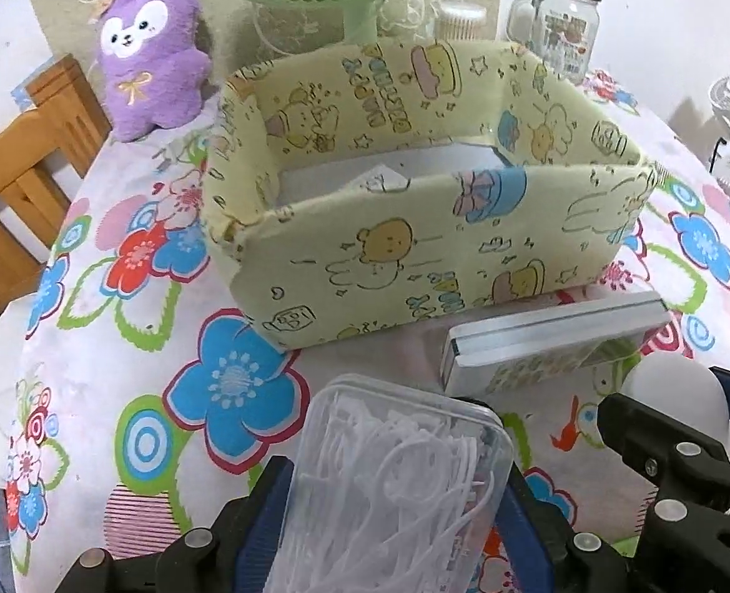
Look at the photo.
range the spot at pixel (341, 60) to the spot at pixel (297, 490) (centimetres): 23.4
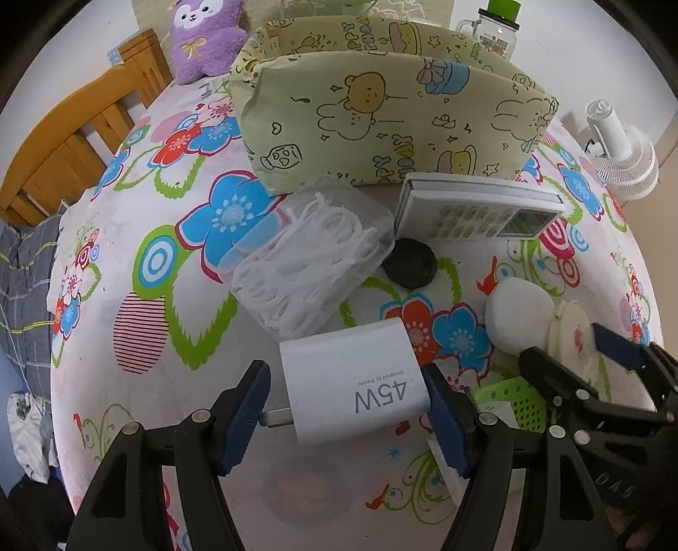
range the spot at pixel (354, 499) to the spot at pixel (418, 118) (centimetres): 20.5
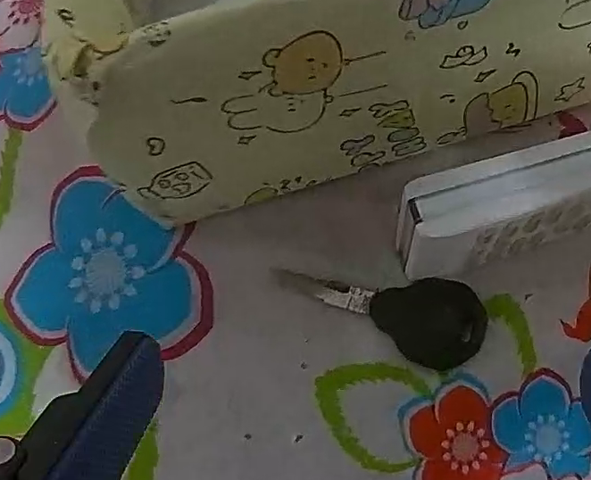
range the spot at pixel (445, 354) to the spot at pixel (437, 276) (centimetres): 2.8
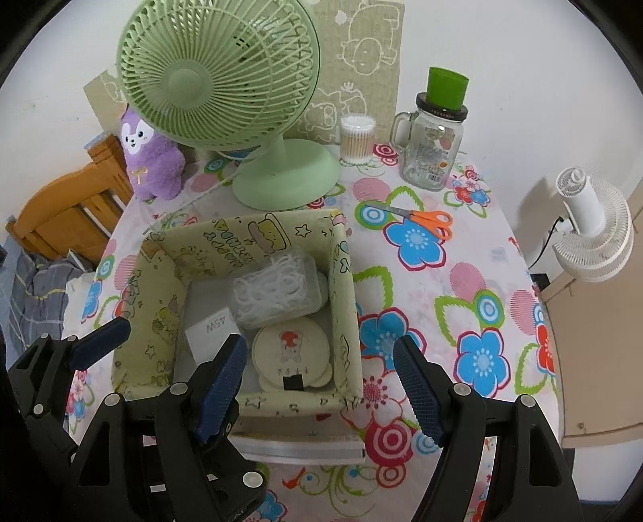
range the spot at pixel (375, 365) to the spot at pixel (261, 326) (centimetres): 11.8
